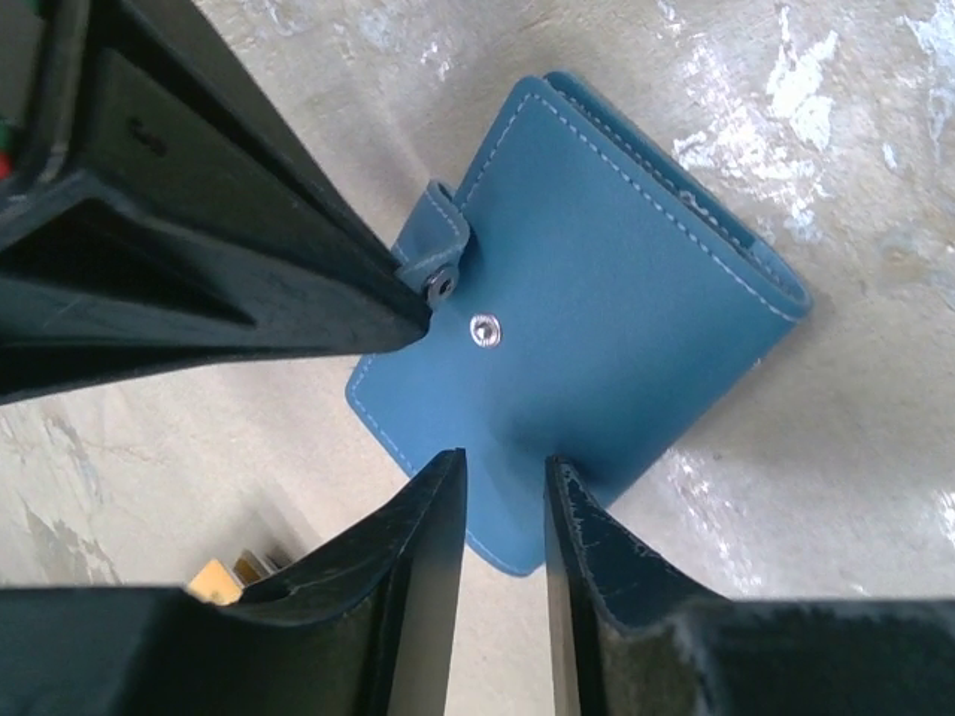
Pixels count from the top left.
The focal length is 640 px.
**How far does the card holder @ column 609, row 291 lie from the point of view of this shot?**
13.7 cm

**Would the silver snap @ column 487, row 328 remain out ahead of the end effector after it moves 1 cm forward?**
yes

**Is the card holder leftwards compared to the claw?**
no

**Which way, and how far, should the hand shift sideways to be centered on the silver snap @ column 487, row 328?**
left: 0.4 cm

